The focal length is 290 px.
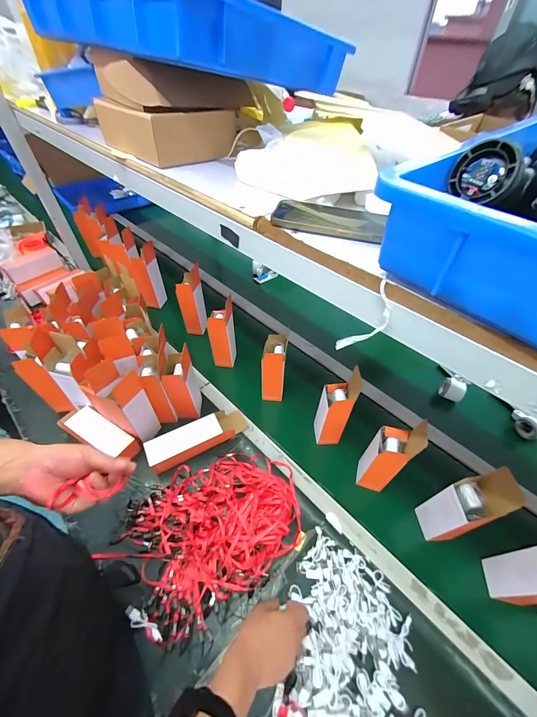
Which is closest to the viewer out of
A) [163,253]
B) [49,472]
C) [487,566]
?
[49,472]

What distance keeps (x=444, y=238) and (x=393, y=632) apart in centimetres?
64.1

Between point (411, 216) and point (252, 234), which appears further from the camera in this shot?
point (252, 234)

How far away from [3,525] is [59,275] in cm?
105.1

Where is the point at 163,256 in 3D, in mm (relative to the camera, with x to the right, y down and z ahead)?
(-492, -475, 1371)

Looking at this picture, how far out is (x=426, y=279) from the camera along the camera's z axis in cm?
24.0

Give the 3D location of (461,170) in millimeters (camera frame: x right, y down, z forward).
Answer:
(177, -172, 261)

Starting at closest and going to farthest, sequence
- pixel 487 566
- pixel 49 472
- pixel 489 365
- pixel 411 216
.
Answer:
pixel 411 216
pixel 489 365
pixel 49 472
pixel 487 566

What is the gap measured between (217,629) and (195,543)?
0.140 m

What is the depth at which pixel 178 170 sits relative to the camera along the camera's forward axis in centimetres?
49.2

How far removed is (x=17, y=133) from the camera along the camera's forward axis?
0.891 metres

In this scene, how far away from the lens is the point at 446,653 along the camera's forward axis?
18.62 inches

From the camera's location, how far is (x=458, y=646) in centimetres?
48.2

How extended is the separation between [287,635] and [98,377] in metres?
0.607

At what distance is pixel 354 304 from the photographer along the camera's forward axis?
317mm

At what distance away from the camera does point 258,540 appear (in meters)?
0.565

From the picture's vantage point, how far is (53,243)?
53.47 inches

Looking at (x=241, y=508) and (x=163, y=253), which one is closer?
(x=241, y=508)

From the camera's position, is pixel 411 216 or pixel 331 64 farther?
pixel 331 64

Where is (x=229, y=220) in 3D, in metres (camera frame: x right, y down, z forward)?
(-0.053, -0.191, 0.404)

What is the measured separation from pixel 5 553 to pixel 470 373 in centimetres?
46.3

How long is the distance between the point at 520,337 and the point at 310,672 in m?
0.575

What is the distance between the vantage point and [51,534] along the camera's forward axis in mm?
331
